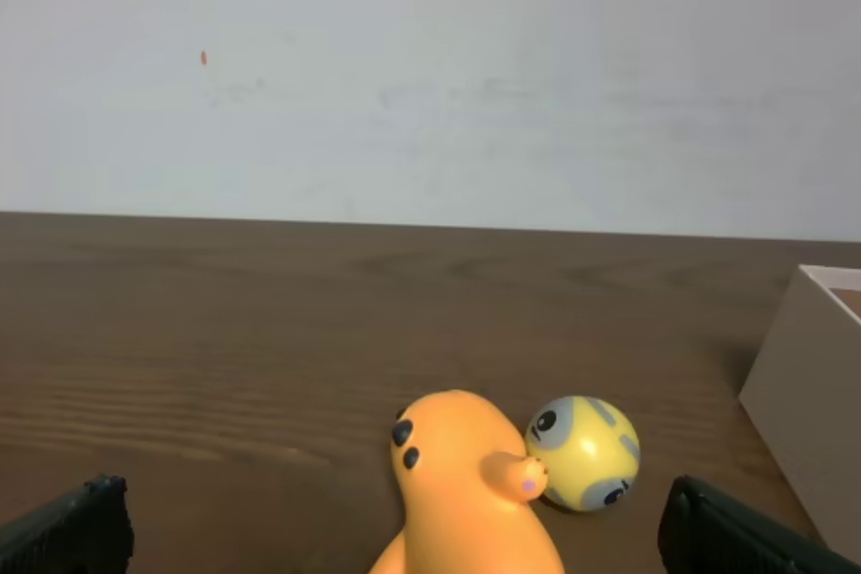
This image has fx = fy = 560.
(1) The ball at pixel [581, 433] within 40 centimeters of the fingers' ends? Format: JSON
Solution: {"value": true}
